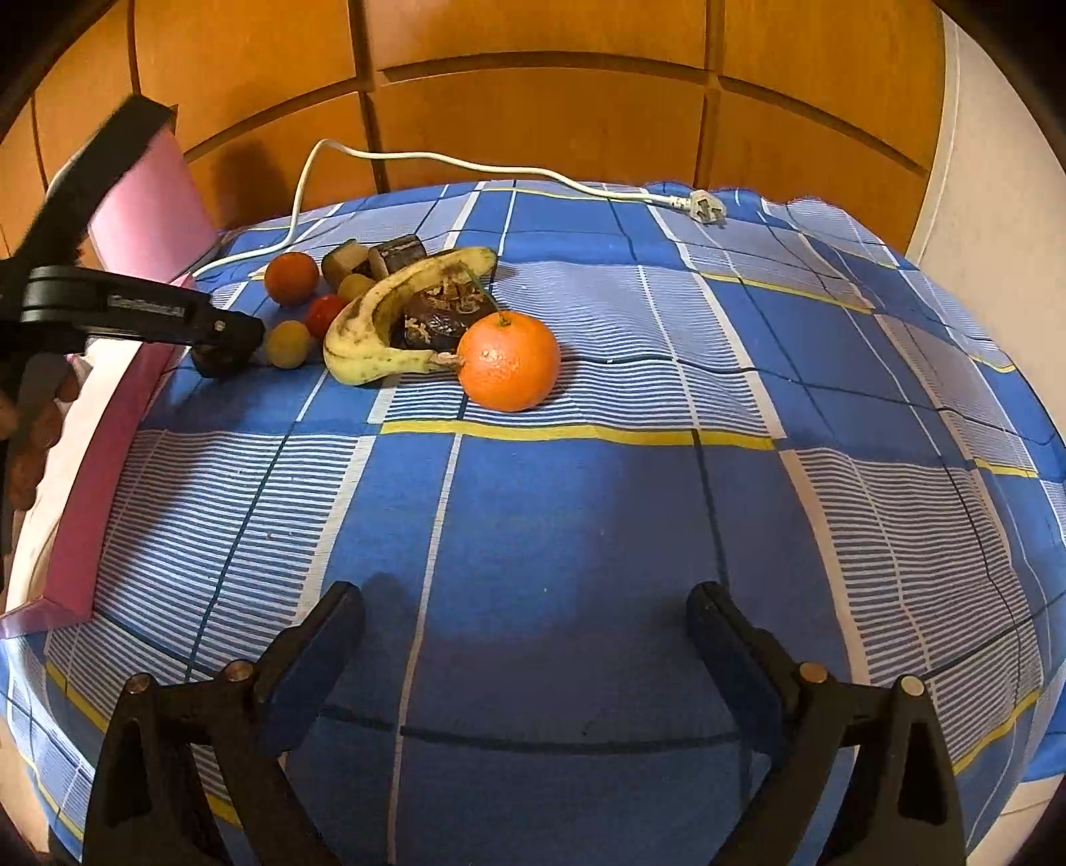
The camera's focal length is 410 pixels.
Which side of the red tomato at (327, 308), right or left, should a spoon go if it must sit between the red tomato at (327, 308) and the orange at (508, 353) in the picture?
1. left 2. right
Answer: 2
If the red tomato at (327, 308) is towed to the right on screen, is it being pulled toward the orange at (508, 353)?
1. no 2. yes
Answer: 2
